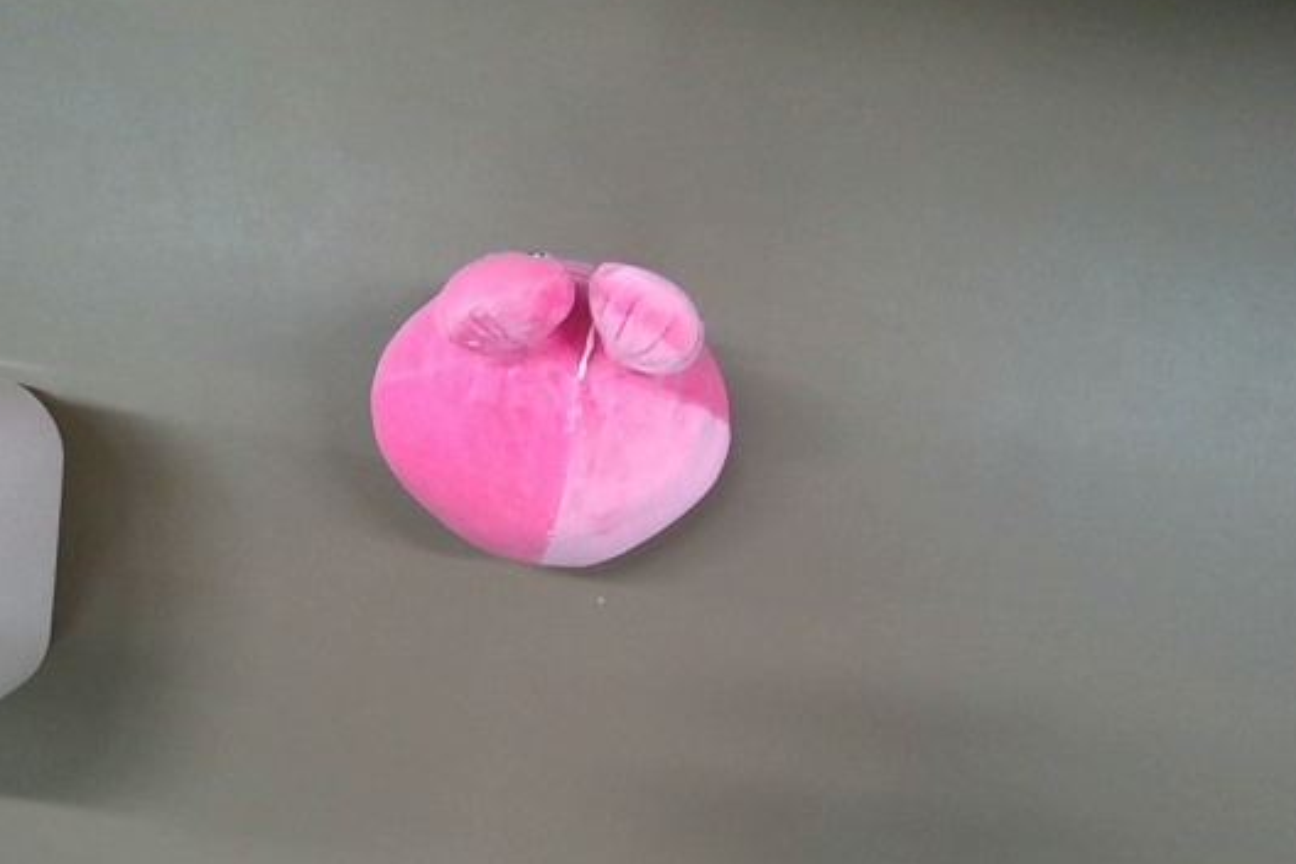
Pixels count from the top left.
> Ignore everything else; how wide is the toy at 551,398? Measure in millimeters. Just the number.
185
